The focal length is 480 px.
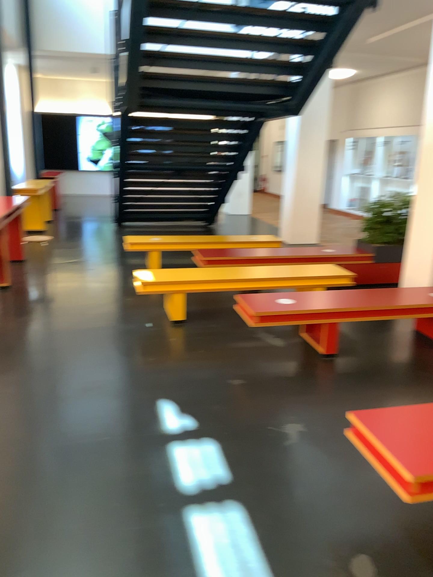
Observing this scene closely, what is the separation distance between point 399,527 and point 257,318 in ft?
6.22

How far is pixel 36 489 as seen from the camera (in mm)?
2346

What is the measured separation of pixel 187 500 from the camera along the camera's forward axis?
7.58 ft

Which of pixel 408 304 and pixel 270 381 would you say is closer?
pixel 270 381

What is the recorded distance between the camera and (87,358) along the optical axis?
3832 mm

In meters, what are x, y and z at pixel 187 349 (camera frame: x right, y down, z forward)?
(-0.24, 0.57, 4.07)

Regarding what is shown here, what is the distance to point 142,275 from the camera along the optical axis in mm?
4770

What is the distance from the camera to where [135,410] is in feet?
10.2

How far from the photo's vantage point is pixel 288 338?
4418 mm

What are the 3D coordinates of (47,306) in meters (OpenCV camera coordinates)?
(-1.73, 0.25, 4.95)

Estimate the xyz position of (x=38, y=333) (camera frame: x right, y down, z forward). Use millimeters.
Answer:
(-1582, 459, 4281)

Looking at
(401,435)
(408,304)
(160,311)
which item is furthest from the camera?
(160,311)

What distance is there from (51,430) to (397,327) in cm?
333

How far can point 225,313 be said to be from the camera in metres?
4.97

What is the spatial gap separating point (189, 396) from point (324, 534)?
4.55 feet

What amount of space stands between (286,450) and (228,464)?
1.19 ft

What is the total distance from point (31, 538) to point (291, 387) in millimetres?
1977

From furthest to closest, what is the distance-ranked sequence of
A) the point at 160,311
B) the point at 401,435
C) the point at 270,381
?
the point at 160,311, the point at 270,381, the point at 401,435

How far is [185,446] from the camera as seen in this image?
273 cm

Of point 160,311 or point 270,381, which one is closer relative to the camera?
point 270,381

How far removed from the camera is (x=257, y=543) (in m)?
2.08

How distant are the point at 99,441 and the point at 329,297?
7.54 feet
